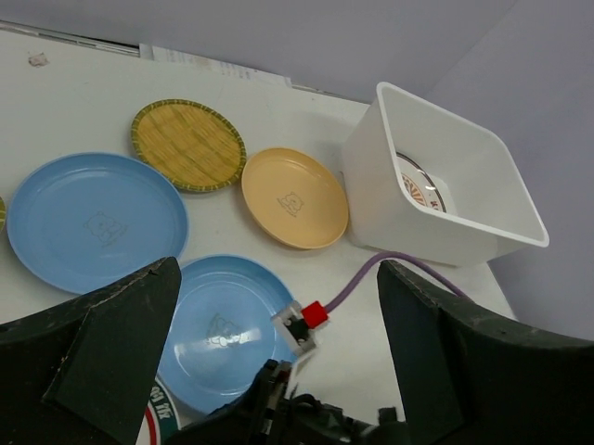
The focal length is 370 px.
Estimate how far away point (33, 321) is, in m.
0.084
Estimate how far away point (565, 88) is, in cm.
72.2
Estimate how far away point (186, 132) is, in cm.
58.7
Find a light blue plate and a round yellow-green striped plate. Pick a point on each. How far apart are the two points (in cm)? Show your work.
Light blue plate: pixel (94, 217), depth ≈ 45.6 cm
Round yellow-green striped plate: pixel (182, 138), depth ≈ 57.7 cm
Gap in the image plane ≈ 14.9 cm
Depth gap = 57.7 − 45.6 = 12.1 cm
Distance = √(gap in the image plane² + depth gap²) = √(14.9² + 12.1²) = 19.2 cm
